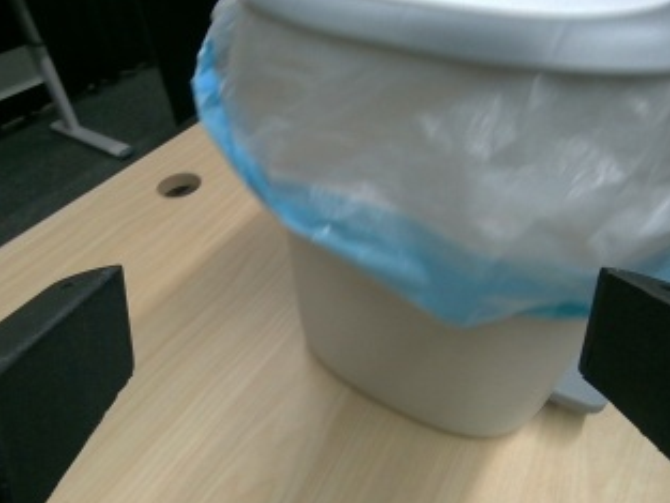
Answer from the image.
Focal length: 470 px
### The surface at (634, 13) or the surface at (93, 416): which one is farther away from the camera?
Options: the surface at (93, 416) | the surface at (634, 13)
the surface at (634, 13)

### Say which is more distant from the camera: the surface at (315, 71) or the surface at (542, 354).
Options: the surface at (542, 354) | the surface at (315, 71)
the surface at (542, 354)

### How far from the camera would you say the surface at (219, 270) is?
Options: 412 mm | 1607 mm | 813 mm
412 mm

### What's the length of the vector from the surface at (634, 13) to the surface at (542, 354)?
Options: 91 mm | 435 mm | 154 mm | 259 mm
154 mm

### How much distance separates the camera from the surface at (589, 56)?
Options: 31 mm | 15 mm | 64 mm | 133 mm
133 mm

